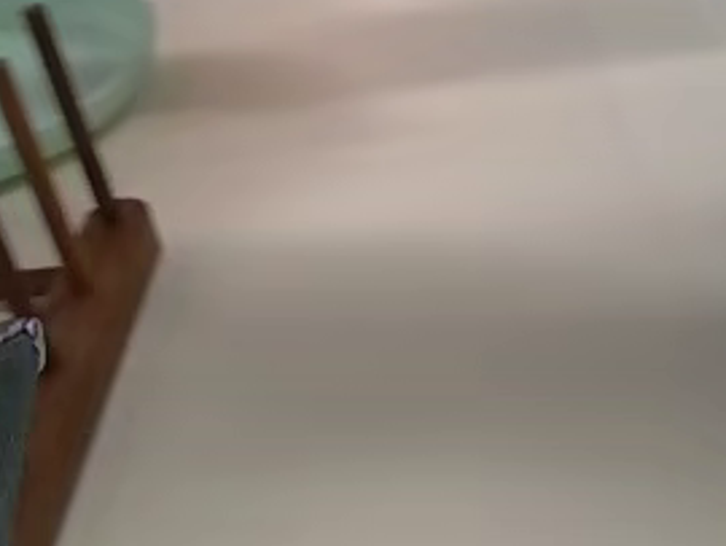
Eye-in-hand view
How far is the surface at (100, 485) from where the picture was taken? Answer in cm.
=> 28.2 cm
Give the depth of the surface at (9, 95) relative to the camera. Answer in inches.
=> 11.6 in
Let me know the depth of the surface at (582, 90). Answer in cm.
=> 41.1 cm
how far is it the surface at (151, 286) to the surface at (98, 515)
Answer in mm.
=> 100 mm
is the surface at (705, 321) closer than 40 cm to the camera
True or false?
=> true
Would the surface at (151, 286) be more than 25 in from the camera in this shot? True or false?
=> false
